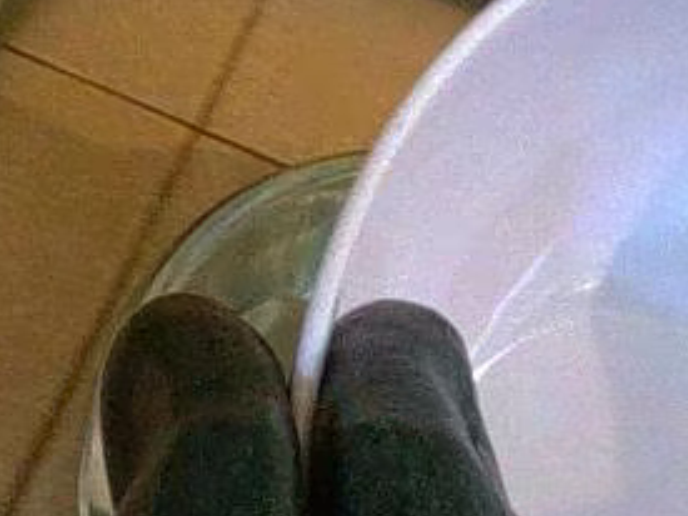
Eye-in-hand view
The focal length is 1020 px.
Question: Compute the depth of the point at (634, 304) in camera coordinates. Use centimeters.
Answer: Around 15.7cm

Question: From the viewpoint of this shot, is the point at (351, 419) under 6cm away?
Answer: No

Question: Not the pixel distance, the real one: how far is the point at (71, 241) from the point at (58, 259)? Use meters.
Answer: Around 0.006m

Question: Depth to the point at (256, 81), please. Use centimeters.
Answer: Around 24.5cm

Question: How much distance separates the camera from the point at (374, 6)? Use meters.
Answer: Around 0.288m

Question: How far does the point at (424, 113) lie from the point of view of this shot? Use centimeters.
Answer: Around 10.0cm

